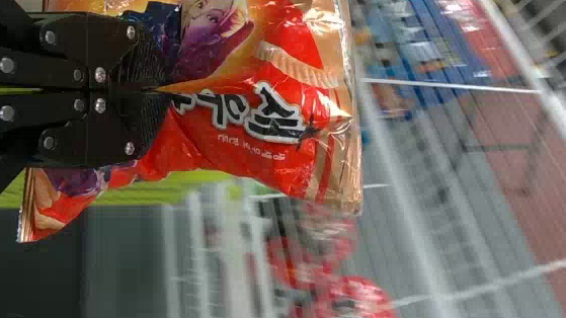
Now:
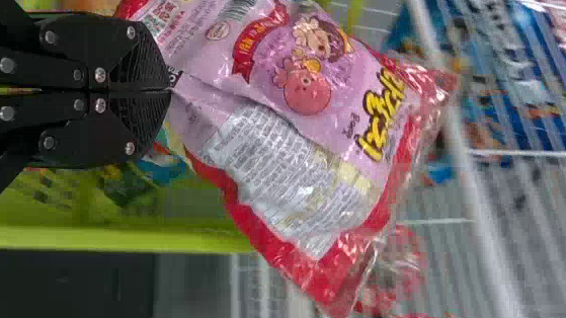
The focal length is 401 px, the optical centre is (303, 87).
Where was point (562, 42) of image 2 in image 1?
[445, 9]
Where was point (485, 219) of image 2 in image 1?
[377, 129]
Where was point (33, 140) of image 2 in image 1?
on the gripper
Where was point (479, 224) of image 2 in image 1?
[371, 133]
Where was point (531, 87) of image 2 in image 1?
[421, 47]
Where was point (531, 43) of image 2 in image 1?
[419, 11]
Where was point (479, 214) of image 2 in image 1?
[371, 126]
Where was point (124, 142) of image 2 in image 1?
on the gripper
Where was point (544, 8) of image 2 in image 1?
out of view
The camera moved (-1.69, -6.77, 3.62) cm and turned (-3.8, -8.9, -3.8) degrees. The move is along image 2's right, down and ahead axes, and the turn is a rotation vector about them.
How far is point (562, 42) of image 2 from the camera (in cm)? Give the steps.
Same point in image 1: (445, 9)
Lens distortion: small
Corrected for the turn = (445, 9) rotated by (3.8, 8.9, 3.8) degrees = (529, -13)
Parallax in y = -13 - 42 = -55 px
Pixels from centre = -13 - 87 = -100 px
Depth = (focal length * move down - pixels from centre * move ahead) / parallax = (401 * (-6.77) - (-100) * 3.62) / (-55) = (-2714.77 - (-362)) / (-55) = -2352.77 / (-55) = 42.8 cm
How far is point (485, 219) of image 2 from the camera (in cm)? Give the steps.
Same point in image 1: (377, 129)
Lens distortion: small
Corrected for the turn = (377, 129) rotated by (3.8, 8.9, 3.8) degrees = (441, 111)
Parallax in y = 111 - 219 = -108 px
Pixels from centre = 111 - 87 = 24 px
Depth = (focal length * move down - pixels from centre * move ahead) / parallax = (401 * (-6.77) - 24 * 3.62) / (-108) = (-2714.77 - 86.88) / (-108) = -2801.65 / (-108) = 25.9 cm
